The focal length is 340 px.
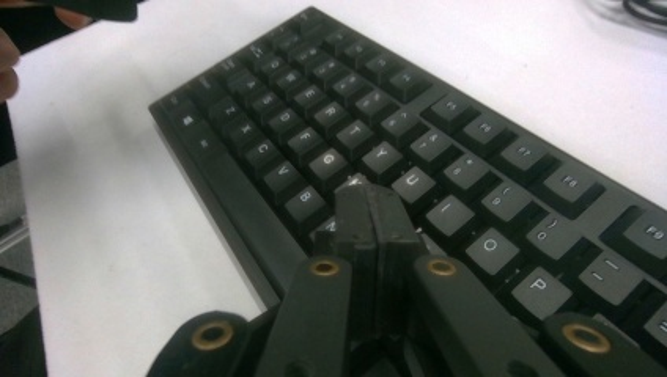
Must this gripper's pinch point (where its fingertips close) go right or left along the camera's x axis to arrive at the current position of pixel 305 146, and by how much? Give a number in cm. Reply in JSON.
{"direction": "left", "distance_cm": 2.1}

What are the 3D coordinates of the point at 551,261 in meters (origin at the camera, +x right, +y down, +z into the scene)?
(0.072, 0.024, 0.112)

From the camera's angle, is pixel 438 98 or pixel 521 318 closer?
pixel 521 318

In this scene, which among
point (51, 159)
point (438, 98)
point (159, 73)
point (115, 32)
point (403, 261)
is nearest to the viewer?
point (403, 261)

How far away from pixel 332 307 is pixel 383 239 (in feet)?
0.080

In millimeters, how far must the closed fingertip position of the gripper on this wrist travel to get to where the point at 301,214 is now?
35

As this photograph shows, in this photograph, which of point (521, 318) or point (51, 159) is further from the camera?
point (51, 159)

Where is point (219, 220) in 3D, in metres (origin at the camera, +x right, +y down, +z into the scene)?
(-0.051, 0.014, 0.153)

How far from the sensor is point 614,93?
0.172 metres

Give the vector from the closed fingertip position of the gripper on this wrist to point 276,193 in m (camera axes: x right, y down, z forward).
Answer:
(-0.033, -0.004, 0.036)

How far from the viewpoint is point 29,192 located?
207 mm

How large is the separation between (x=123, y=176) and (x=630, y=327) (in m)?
0.238

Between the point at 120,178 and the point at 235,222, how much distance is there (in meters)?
0.099

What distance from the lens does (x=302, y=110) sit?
0.569ft

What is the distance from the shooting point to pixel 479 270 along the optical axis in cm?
11.6

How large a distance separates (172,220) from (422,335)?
0.484 ft

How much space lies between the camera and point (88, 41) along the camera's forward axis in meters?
0.299

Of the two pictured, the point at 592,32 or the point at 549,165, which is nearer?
the point at 549,165

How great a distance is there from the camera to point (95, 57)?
0.281 meters

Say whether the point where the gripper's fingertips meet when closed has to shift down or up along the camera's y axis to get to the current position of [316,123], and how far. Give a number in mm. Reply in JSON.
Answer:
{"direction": "up", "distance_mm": 38}

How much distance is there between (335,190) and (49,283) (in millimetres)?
151

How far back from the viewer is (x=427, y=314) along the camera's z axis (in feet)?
0.205

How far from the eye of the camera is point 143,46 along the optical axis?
0.276 metres

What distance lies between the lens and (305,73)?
0.190m

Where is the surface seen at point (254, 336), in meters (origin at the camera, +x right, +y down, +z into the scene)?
(-0.013, 0.025, 0.057)

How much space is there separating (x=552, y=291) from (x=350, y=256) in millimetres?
74

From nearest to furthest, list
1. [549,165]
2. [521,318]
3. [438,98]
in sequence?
[521,318] < [549,165] < [438,98]
